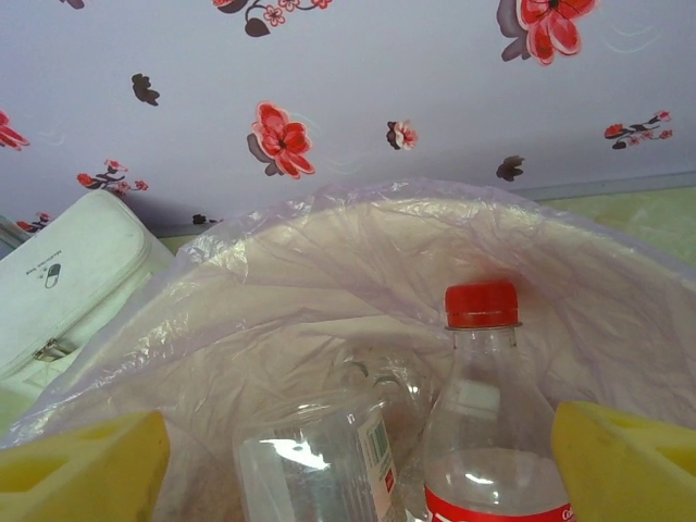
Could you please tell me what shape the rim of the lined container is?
Rounded, like a circle

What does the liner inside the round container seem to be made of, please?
It seems to be made of thin, translucent plastic.

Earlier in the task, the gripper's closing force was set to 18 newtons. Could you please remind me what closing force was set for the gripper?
The gripper's closing force was set to 18 newtons.

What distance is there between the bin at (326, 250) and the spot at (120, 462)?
12.0cm.

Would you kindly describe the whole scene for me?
A round container lined with a thin, translucent bag holds a clear bottle with a red cap and other clear plastic items. A white zippered case sits to the left, and the wall behind has a pale background with red flowers and dark leaves. Two yellow gripper fingers show at the lower left and right edges.

